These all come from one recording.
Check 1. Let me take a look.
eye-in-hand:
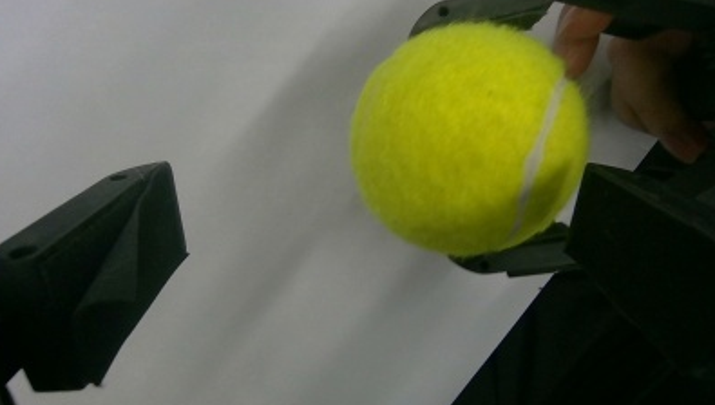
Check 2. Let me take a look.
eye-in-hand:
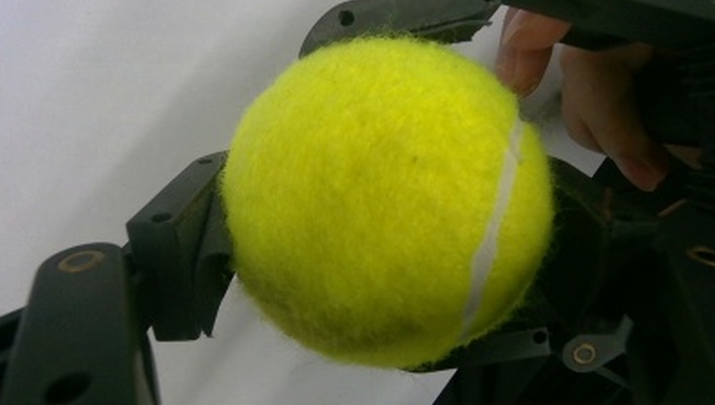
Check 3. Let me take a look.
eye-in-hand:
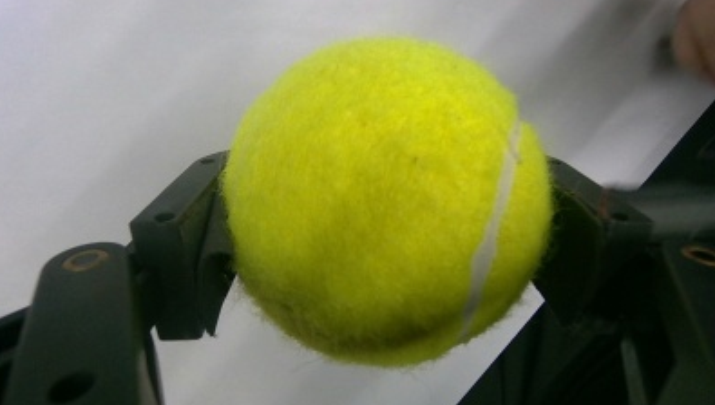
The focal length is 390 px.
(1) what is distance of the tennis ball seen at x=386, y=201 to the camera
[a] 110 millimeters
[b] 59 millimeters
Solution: [b]
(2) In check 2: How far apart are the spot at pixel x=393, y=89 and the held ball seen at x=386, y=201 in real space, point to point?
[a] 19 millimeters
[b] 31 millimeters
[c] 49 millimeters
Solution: [a]
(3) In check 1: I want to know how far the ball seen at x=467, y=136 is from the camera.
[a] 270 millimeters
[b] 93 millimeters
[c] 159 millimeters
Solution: [b]
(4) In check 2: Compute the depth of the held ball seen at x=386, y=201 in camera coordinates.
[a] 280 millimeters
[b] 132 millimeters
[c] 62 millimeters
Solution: [c]
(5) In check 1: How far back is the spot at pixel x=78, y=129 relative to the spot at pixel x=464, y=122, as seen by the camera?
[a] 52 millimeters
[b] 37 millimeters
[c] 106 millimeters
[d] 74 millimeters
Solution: [d]
